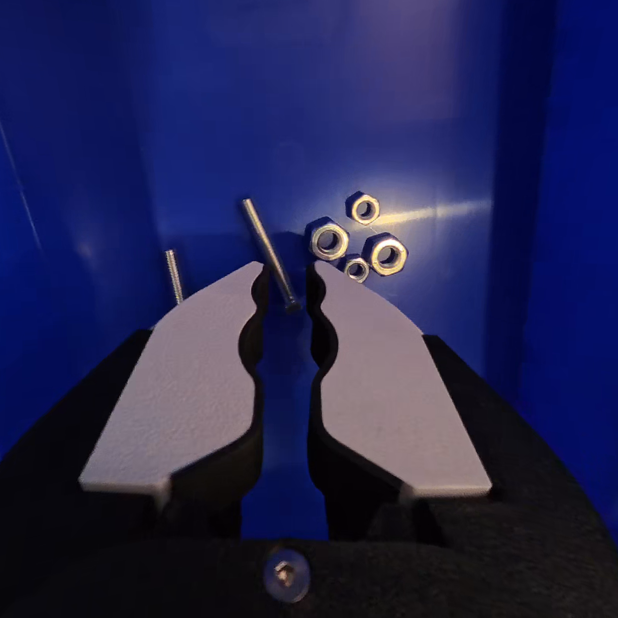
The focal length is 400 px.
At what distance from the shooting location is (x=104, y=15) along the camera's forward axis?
4.57 inches

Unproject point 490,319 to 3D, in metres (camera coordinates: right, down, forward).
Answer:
(0.074, 0.003, 0.172)

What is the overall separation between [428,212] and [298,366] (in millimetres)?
80

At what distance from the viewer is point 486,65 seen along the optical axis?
0.442 feet

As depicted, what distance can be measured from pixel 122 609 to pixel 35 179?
13.6 centimetres

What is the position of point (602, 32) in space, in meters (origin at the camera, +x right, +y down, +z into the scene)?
(0.085, -0.081, 0.118)

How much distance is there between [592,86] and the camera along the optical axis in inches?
4.90

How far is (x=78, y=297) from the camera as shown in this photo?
14.8cm

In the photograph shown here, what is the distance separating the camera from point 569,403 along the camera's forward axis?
0.159 meters

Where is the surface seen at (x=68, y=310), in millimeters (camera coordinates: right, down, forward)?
(-92, 0, 149)

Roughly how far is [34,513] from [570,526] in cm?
7.8

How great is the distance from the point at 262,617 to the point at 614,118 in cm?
14.9

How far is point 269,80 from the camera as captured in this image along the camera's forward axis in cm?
12.9

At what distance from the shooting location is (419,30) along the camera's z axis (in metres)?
0.128

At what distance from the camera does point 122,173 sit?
134 mm

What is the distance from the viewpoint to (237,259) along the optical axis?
0.150 meters

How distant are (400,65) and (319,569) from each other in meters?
0.141
